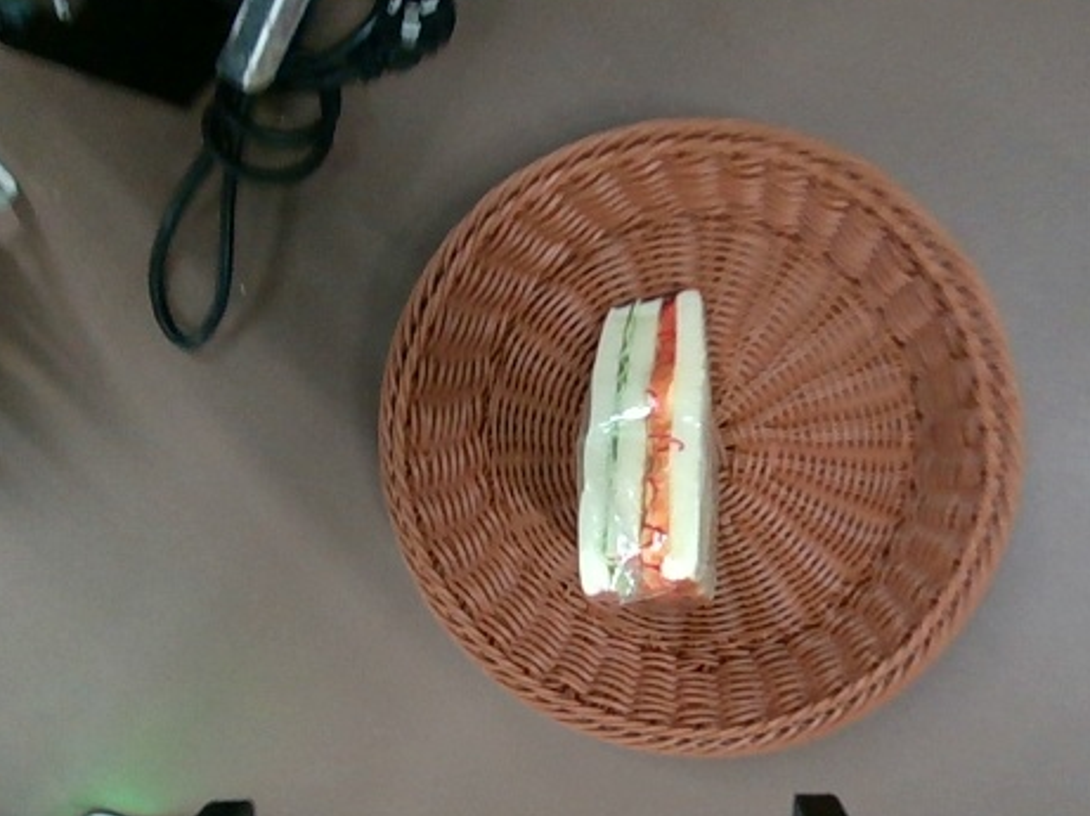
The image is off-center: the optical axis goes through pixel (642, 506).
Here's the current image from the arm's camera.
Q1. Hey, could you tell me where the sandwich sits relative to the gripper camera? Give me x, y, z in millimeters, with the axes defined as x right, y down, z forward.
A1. (4, -25, 383)

